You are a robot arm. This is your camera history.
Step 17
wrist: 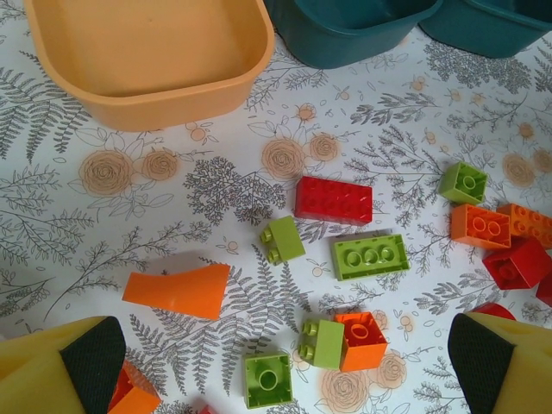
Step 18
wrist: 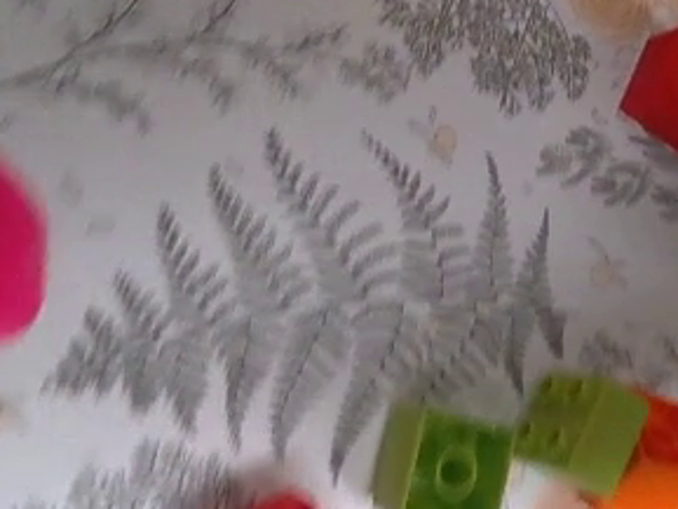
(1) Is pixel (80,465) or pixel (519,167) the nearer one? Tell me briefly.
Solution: It looks like pixel (80,465) is nearer.
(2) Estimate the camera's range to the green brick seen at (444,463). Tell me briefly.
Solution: Somewhere near 10.1 inches.
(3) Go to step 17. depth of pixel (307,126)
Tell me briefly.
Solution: 12.5 inches.
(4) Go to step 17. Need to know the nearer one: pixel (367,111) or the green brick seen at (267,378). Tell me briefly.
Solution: The green brick seen at (267,378) is nearer the lens.
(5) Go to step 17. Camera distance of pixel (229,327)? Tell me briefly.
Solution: Approximately 10.0 inches.
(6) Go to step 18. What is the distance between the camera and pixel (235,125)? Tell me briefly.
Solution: Somewhere near 10.4 inches.
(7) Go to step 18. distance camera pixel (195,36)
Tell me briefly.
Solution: That's 10.2 inches.
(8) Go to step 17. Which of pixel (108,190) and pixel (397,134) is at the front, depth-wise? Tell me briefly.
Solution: Pixel (108,190) is nearer the lens.
